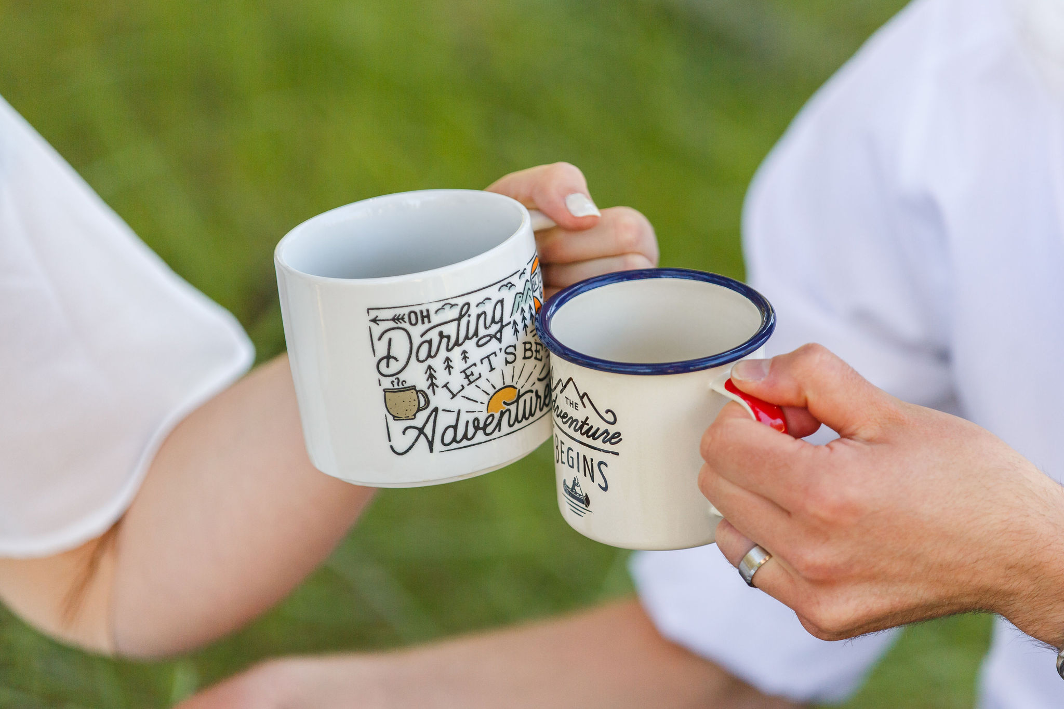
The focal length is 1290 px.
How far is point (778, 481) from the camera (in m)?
0.423
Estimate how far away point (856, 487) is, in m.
0.419
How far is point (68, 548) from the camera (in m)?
0.604
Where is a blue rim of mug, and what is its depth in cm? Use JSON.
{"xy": [655, 366], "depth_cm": 41.8}
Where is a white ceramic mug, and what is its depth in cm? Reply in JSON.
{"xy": [416, 336], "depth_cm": 42.9}
